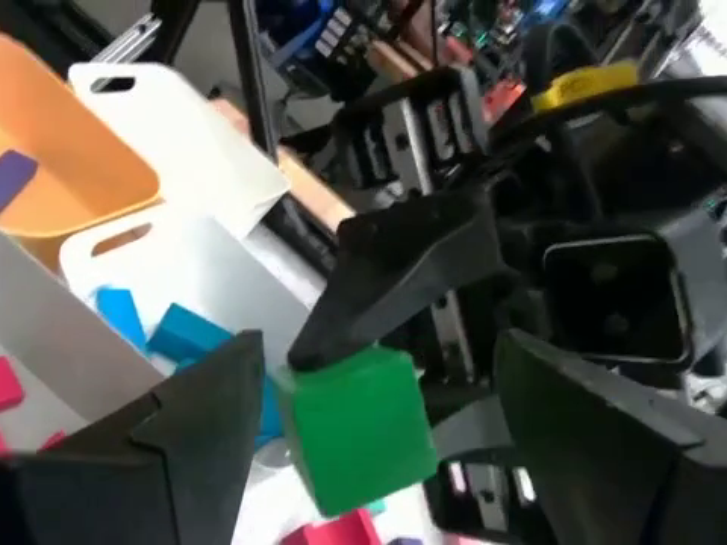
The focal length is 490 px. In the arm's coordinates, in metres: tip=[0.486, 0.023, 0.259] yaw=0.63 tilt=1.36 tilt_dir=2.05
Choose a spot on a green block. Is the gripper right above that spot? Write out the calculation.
Green block: pixel (352, 406)
Going straight down, the gripper lands at: (365, 365)
Offset right in the picture ≈ 0.001 m
Offset up in the picture ≈ -0.007 m
Picture right, in the arm's axes = (cos(yaw), sin(yaw)) = (cos(0.63), sin(0.63)) = (0.808, 0.589)
Picture up, in the arm's axes = (-sin(yaw), cos(yaw)) = (-0.589, 0.808)
Move = offset right × picture right + offset up × picture up = 0.001 × (0.808, 0.589) + (-0.007) × (-0.589, 0.808) = (0.005, -0.005) m
Goal = tip + move = (0.486, 0.023) + (0.005, -0.005) = (0.491, 0.018) m
Length of the move = √(0.005² + (-0.005)²) = 0.007 m
Lined up (within 0.02 m)? 0.007 < 0.02, so yes
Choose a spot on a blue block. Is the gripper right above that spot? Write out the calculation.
Blue block: pixel (187, 338)
Going straight down, the gripper lands at: (365, 365)
Offset right in the picture ≈ 0.006 m (measured parallel to the ground, though from here the point appears left of the landing spot)
Offset up in the picture ≈ 0.189 m
Picture right, in the arm's axes = (cos(yaw), sin(yaw)) = (cos(0.63), sin(0.63)) = (0.808, 0.589)
Picture up, in the arm's axes = (-sin(yaw), cos(yaw)) = (-0.589, 0.808)
Move = offset right × picture right + offset up × picture up = 0.006 × (0.808, 0.589) + 0.189 × (-0.589, 0.808) = (-0.106, 0.156) m
Goal = tip + move = (0.486, 0.023) + (-0.106, 0.156) = (0.380, 0.179) m
Length of the move = √((-0.106)² + 0.156²) = 0.189 m
Lined up (within 0.02 m)? 0.189 ≥ 0.02, so no
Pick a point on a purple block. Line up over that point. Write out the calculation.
Purple block: pixel (2, 180)
Going straight down, the gripper lands at: (365, 365)
Offset right in the picture ≈ -0.168 m
Offset up in the picture ≈ 0.276 m
Picture right, in the arm's axes = (cos(yaw), sin(yaw)) = (cos(0.63), sin(0.63)) = (0.808, 0.589)
Picture up, in the arm's axes = (-sin(yaw), cos(yaw)) = (-0.589, 0.808)
Move = offset right × picture right + offset up × picture up = -0.168 × (0.808, 0.589) + 0.276 × (-0.589, 0.808) = (-0.298, 0.124) m
Goal = tip + move = (0.486, 0.023) + (-0.298, 0.124) = (0.188, 0.147) m
Length of the move = √((-0.298)² + 0.124²) = 0.323 m
Already lined up (within 0.02 m)? 0.323 ≥ 0.02, so no
